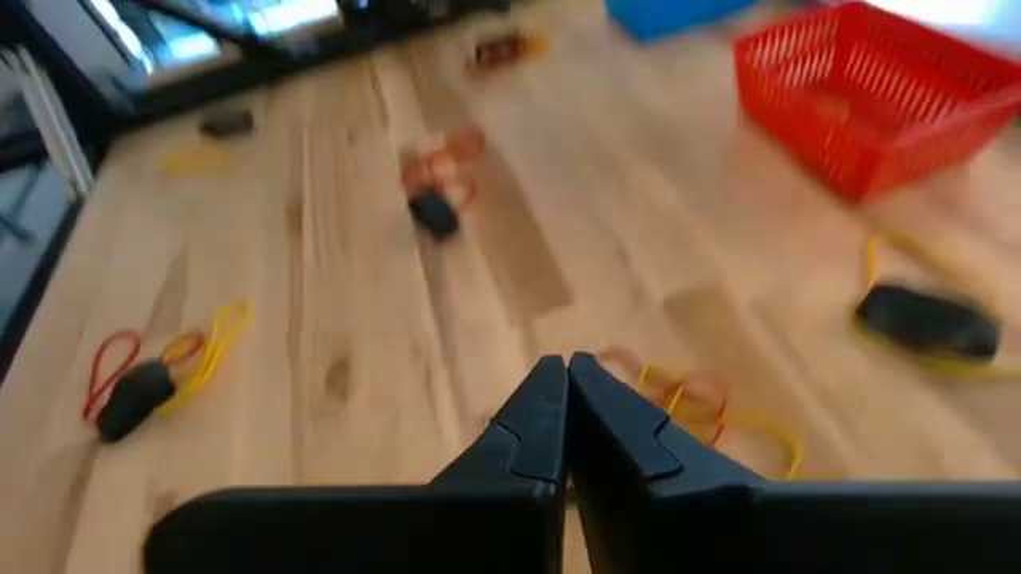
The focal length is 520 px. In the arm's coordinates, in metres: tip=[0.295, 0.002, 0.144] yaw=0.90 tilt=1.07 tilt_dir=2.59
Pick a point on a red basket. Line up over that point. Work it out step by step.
Red basket: pixel (884, 98)
Spot straight below the gripper: (620, 556)
Gap right in the picture ≈ 0.227 m
Gap up in the picture ≈ 0.293 m
Picture right, in the arm's axes = (cos(yaw), sin(yaw)) = (cos(0.90), sin(0.90)) = (0.622, 0.783)
Picture up, in the arm's axes = (-sin(yaw), cos(yaw)) = (-0.783, 0.622)
Move = gap right × picture right + gap up × picture up = 0.227 × (0.622, 0.783) + 0.293 × (-0.783, 0.622) = (-0.088, 0.360) m
Target = tip + move = (0.295, 0.002) + (-0.088, 0.360) = (0.207, 0.362) m
Distance to move = √((-0.088)² + 0.360²) = 0.371 m
Lined up before moving (within 0.02 m)? 0.371 ≥ 0.02, so no
